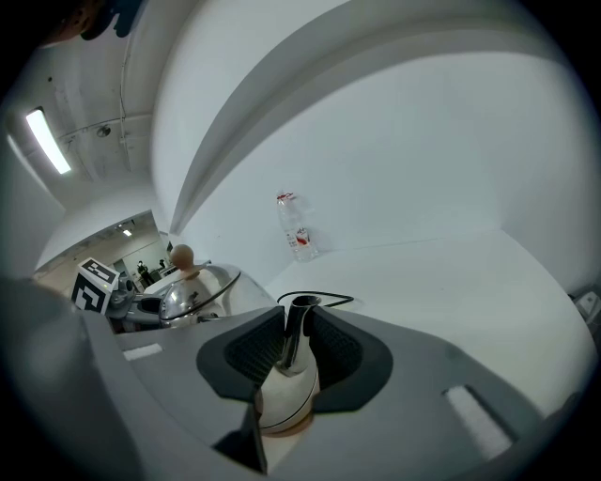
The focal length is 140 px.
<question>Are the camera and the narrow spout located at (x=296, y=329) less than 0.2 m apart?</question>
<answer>yes</answer>
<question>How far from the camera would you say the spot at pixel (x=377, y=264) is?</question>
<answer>The camera's distance to the spot at pixel (x=377, y=264) comes out to 0.392 m.</answer>
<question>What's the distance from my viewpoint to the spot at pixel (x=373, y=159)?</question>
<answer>Measured from the camera, the spot at pixel (x=373, y=159) is 0.373 m away.</answer>
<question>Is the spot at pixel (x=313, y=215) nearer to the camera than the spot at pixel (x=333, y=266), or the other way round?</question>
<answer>Looking at the spot at pixel (x=333, y=266) and the spot at pixel (x=313, y=215), the camera sits closer to the spot at pixel (x=333, y=266).</answer>
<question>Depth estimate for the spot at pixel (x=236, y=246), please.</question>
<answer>The scene depth at the spot at pixel (x=236, y=246) is 1.059 m.</answer>
